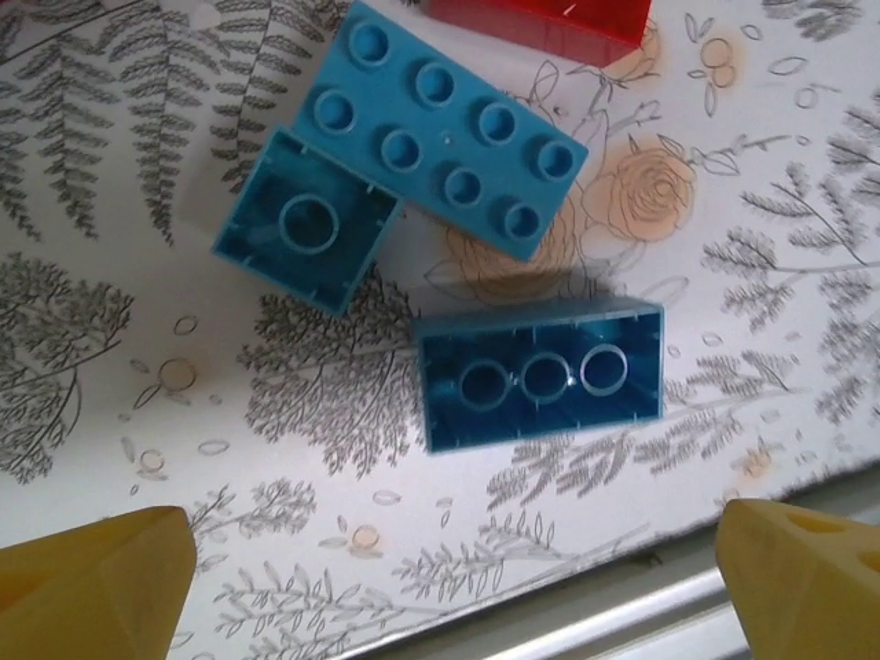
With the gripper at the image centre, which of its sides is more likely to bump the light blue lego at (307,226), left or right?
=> Left
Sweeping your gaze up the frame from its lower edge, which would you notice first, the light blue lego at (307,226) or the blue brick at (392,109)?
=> The light blue lego
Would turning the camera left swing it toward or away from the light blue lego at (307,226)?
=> Toward
